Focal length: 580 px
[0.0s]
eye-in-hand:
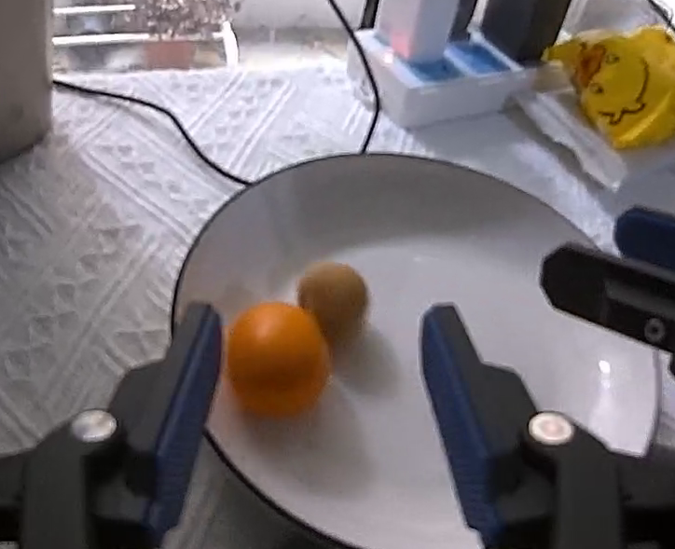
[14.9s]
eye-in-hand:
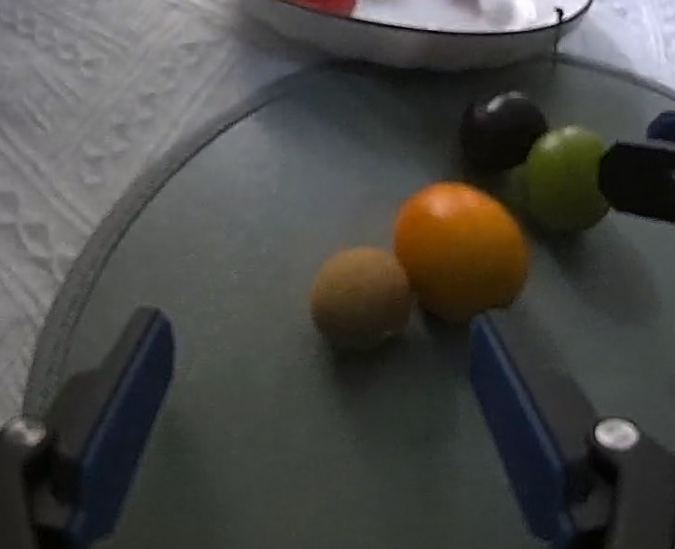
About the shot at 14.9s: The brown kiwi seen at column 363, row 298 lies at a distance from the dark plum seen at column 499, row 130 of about 8 cm.
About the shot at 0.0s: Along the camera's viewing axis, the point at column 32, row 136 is 25 cm out.
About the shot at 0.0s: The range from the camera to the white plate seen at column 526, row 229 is 25 cm.
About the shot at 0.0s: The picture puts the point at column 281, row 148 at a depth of 29 cm.
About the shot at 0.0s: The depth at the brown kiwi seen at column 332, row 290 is 19 cm.
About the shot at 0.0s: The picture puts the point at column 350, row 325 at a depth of 20 cm.
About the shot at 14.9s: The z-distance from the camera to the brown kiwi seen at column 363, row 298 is 13 cm.
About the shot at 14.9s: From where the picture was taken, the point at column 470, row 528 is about 12 cm away.
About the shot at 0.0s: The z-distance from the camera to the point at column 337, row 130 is 31 cm.
